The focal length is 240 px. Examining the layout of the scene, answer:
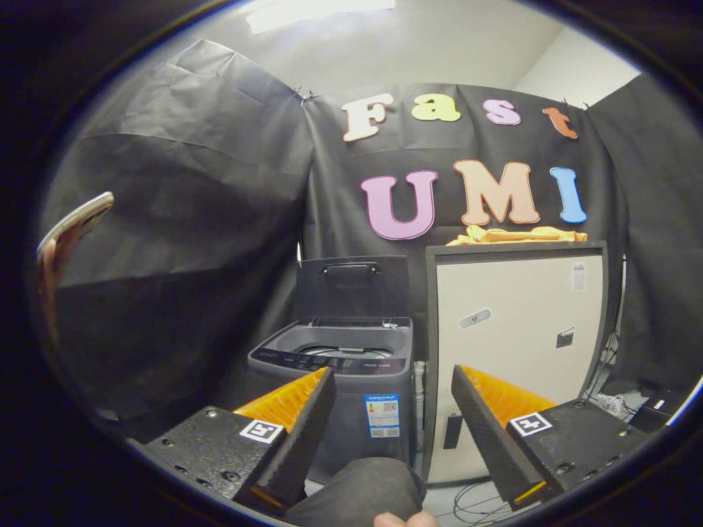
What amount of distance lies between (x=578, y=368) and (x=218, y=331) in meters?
0.866

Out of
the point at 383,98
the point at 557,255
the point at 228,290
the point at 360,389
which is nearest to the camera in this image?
the point at 557,255

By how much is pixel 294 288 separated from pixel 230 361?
0.381 metres

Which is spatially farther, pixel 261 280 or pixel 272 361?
pixel 261 280

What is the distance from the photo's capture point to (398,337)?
608mm

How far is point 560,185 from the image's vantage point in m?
0.677

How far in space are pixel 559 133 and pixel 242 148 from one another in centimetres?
136.6

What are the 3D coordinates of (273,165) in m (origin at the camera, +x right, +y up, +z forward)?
(-0.285, 0.386, 0.744)

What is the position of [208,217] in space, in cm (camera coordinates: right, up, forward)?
(-37.0, 13.4, 52.4)

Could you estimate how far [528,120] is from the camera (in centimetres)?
70.4

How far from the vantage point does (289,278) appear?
33.61 inches

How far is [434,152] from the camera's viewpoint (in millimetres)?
828

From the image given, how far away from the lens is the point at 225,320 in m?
0.597

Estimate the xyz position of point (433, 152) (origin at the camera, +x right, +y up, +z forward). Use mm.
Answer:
(308, 519, 829)

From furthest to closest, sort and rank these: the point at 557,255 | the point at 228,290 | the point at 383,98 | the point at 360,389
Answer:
the point at 383,98, the point at 228,290, the point at 360,389, the point at 557,255

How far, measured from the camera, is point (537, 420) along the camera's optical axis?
47mm

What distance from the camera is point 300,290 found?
2.420 feet

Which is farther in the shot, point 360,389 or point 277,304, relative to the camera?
point 277,304

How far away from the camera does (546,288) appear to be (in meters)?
0.289

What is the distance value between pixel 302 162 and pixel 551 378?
109.2 cm

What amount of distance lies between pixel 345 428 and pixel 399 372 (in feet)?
0.666

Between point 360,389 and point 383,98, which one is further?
point 383,98

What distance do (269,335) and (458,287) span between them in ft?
2.103
